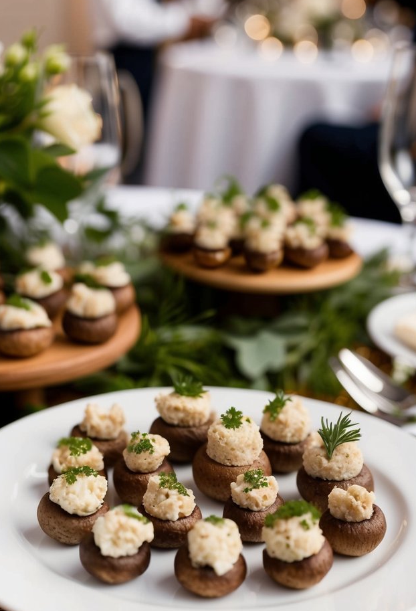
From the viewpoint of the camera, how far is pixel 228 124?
3417 millimetres

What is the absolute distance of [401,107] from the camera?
126 cm

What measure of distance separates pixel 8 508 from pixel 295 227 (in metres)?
0.61

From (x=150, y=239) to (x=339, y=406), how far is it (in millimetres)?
592

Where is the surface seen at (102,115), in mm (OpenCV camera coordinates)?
(-149, -268, 1176)

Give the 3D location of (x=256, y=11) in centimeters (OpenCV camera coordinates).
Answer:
(27, -164, 468)

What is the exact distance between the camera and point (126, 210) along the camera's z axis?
1567 mm

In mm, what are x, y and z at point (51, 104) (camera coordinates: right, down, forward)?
(-201, -258, 1071)

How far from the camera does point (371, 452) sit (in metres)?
0.73

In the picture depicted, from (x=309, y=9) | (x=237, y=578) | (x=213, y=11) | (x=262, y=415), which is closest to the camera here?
(x=237, y=578)

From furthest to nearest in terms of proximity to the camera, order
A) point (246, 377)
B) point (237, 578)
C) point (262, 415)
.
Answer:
point (246, 377), point (262, 415), point (237, 578)

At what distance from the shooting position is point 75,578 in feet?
1.87

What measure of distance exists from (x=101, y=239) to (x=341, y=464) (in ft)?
2.31

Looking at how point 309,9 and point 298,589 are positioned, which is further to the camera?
point 309,9

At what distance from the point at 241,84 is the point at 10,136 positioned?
2.42 meters

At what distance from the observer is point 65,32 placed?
888 centimetres

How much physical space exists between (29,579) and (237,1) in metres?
6.95

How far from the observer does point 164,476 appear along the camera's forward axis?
2.00 feet

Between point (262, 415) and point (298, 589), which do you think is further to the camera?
point (262, 415)

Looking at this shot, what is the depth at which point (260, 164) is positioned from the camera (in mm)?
3393

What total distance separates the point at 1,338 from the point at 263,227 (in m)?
0.40

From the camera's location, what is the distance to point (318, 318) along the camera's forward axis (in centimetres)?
113
